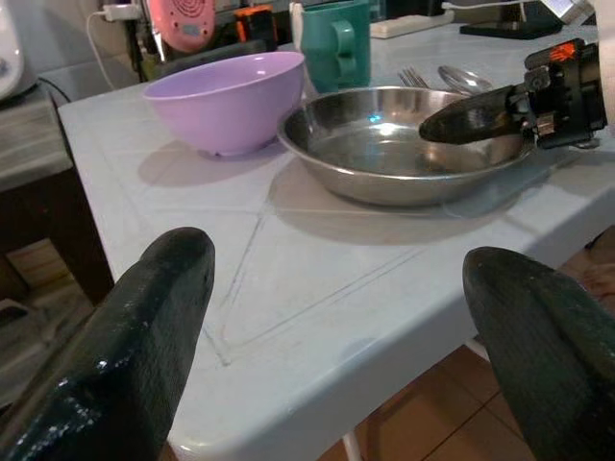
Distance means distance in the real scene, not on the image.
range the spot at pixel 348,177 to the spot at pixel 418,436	31.3in
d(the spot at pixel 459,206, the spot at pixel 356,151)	4.0in
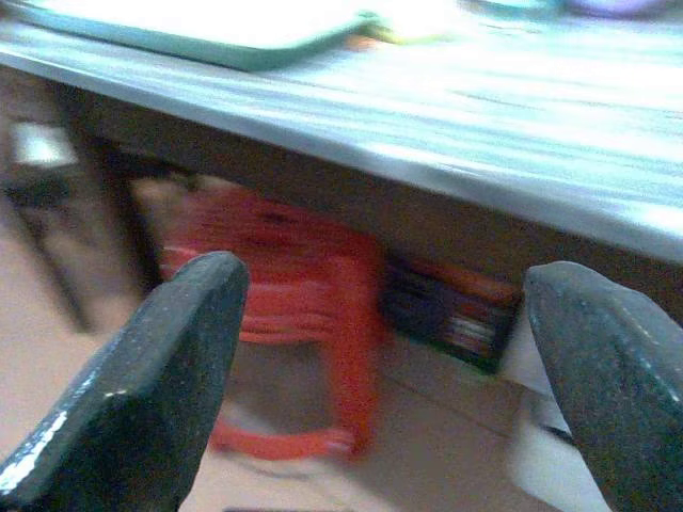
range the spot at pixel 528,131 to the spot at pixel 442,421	29.4in
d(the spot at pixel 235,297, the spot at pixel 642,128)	11.4in
